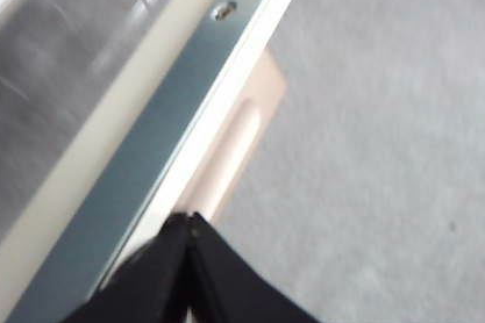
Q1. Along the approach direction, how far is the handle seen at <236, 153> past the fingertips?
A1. Looks like 3.4 centimetres.

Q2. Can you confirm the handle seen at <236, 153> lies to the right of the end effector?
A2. yep

